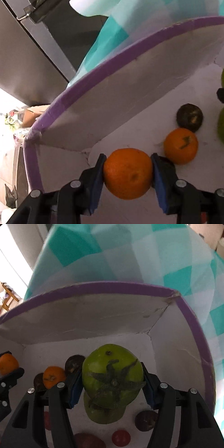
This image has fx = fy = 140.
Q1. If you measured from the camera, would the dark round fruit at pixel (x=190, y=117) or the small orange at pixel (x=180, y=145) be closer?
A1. the small orange

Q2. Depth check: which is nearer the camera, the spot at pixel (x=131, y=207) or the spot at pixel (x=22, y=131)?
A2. the spot at pixel (x=131, y=207)

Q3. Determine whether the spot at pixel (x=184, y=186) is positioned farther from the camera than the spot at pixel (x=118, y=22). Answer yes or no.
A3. no

